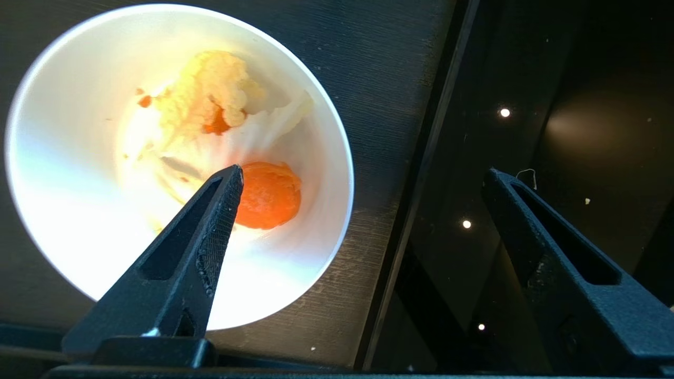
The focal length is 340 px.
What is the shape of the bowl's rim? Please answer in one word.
Round

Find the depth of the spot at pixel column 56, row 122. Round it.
12 cm

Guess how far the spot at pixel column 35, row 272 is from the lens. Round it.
17 cm

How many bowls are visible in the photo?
One bowl

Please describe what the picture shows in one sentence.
The picture shows two dark gripper fingers, one of them over a white bowl that holds a pale, leafy-looking piece and an orange item, on a dark surface.

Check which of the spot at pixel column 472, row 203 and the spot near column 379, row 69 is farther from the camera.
the spot at pixel column 472, row 203

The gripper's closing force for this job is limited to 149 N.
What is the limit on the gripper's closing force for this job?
149 N

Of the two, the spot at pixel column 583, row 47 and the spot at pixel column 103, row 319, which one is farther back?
the spot at pixel column 583, row 47

